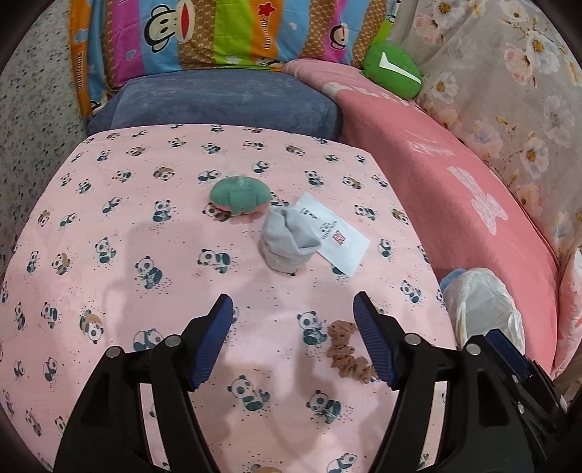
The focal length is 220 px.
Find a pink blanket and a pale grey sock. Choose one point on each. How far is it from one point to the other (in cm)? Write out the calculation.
Pink blanket: pixel (467, 222), depth ~ 38.0 cm
Pale grey sock: pixel (287, 242), depth ~ 20.3 cm
Difference across the image ~ 39.2 cm
Depth difference = 38.0 - 20.3 = 17.7 cm
Straight-line distance = sqrt(difference across the image**2 + depth difference**2) = sqrt(39.2**2 + 17.7**2) = 43.0 cm
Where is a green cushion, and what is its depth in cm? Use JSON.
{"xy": [386, 64], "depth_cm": 84.4}
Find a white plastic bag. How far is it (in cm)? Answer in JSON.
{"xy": [477, 288], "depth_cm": 28.1}
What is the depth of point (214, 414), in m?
0.14
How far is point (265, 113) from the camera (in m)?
0.56
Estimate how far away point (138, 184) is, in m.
0.26
